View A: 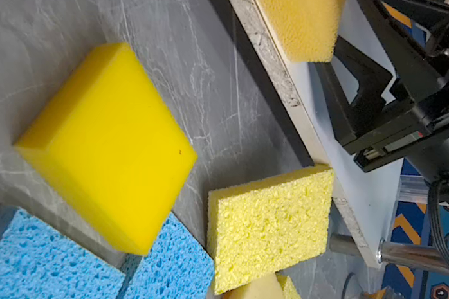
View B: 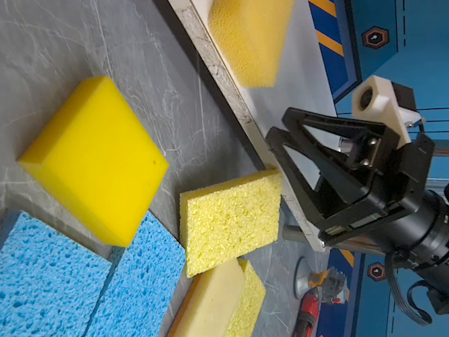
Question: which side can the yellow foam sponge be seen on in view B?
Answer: Left

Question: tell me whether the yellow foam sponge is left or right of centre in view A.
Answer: Left

